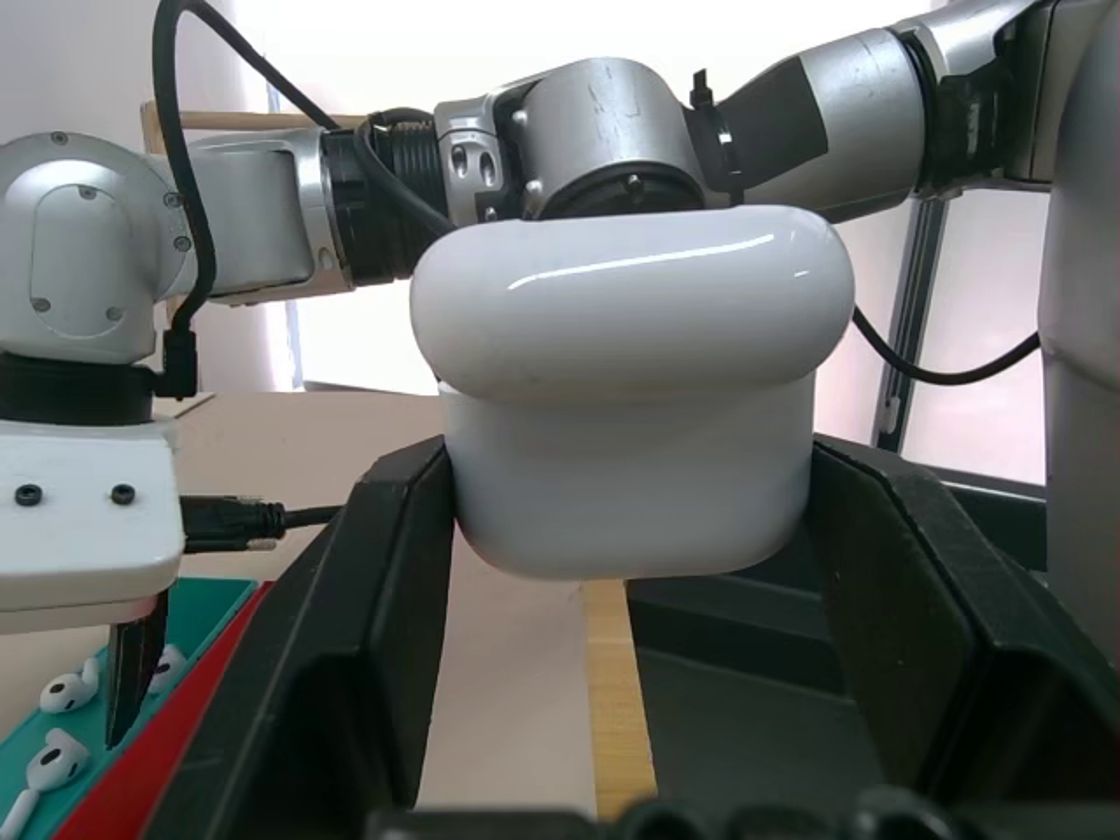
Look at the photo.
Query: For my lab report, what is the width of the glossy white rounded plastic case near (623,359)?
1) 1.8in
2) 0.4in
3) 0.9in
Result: 1)
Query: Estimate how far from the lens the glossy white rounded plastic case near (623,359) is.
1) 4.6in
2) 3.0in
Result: 2)
